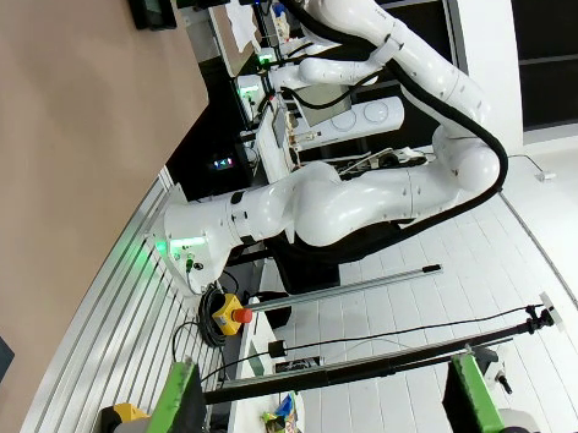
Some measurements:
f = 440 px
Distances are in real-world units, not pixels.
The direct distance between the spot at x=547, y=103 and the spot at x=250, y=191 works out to 193.8 in.
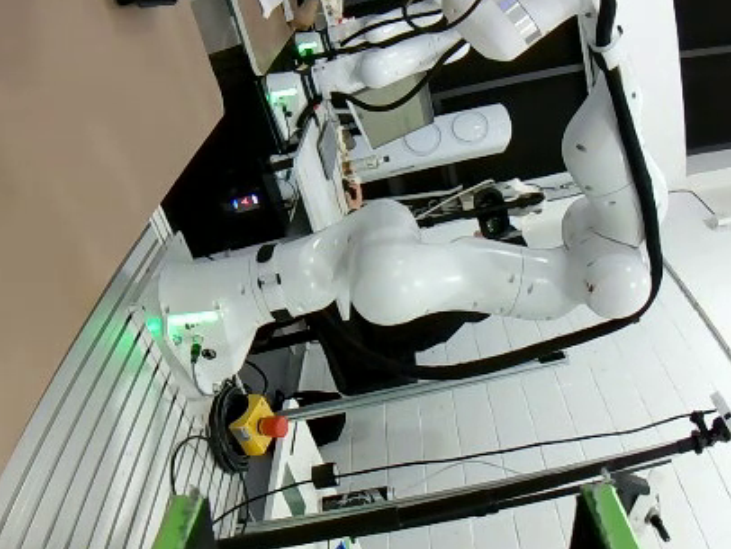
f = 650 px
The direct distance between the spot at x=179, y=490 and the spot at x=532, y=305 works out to 22.1 in.
